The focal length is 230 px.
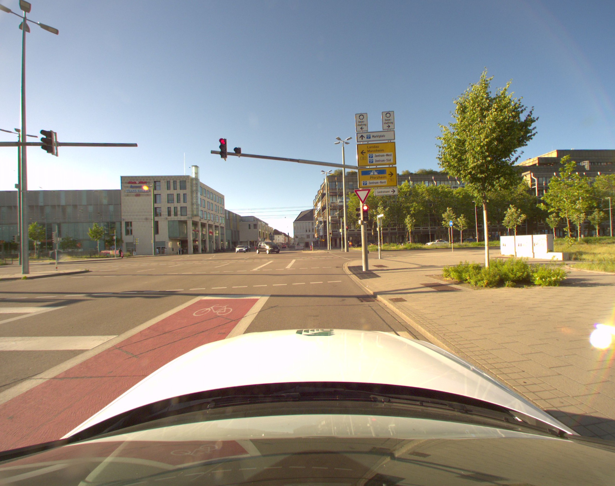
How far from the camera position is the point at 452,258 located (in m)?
15.6

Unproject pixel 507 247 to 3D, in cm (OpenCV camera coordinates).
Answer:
(1378, 42, 1618)

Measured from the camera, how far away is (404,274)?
30.9 feet

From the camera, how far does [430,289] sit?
655cm

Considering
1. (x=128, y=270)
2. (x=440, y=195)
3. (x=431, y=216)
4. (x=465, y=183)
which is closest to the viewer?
(x=465, y=183)

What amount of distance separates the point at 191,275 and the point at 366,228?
59933mm

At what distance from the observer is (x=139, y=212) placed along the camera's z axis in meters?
60.9

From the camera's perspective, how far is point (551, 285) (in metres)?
6.16

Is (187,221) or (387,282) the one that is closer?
(387,282)

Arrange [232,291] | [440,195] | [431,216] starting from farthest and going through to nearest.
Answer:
[431,216] > [440,195] > [232,291]

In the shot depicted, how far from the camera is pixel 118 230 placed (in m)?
60.6

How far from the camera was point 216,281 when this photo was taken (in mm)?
9496

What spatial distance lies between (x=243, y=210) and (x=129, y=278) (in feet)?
79.8

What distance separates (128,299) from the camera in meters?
6.57

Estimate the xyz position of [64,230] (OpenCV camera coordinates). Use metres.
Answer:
(-63.71, -2.77, 59.34)

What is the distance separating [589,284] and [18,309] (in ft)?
47.0

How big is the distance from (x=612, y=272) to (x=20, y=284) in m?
21.4

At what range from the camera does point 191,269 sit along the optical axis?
14684 mm

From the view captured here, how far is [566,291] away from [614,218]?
366ft

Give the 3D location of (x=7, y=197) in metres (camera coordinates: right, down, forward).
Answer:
(-77.35, -11.13, 58.51)

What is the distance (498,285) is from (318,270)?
7638 millimetres

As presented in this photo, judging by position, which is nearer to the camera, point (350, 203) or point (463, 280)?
point (463, 280)

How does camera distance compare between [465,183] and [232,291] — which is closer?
[232,291]
